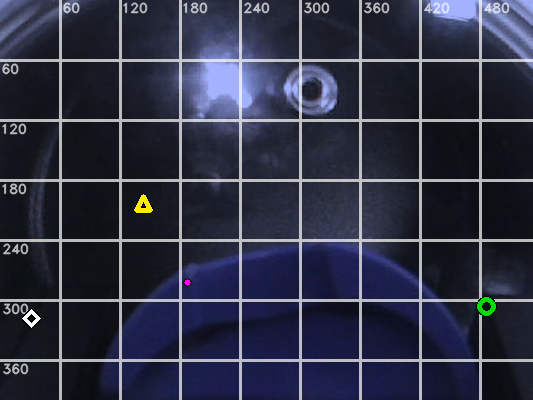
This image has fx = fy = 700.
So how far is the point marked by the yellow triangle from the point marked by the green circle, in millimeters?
about 158 millimetres
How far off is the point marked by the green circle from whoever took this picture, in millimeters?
about 104 millimetres
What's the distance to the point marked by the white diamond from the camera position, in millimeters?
about 99 millimetres
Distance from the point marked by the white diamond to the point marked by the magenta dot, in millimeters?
about 22 millimetres
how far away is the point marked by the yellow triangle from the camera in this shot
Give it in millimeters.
about 243 millimetres
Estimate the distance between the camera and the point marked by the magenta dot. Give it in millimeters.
about 95 millimetres
